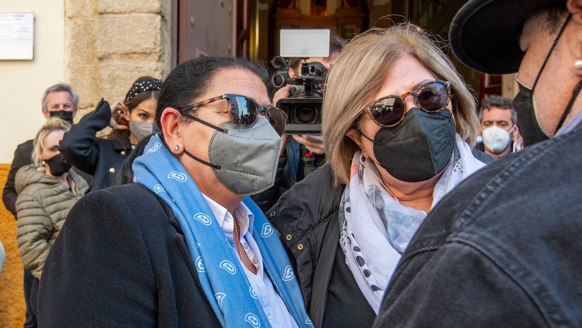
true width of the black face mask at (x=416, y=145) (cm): 16
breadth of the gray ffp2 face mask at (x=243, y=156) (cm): 17
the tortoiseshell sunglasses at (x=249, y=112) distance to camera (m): 1.23
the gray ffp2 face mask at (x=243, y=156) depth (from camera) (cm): 119
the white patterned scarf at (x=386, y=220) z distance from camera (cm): 128
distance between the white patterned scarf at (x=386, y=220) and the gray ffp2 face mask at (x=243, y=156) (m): 0.31
